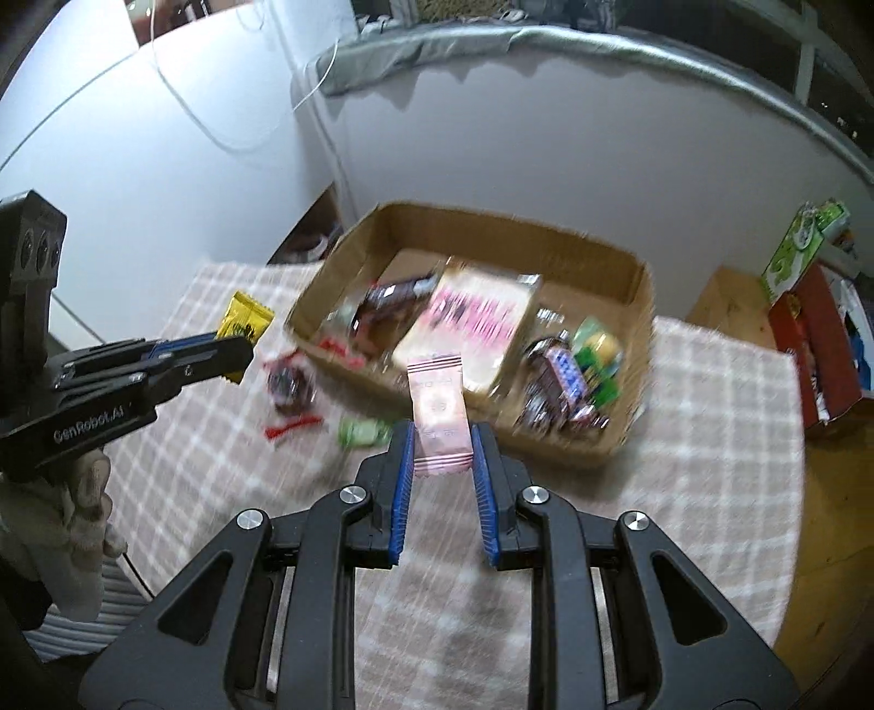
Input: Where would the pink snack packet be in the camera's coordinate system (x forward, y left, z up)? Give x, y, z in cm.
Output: [11.9, -0.2, -3.8]
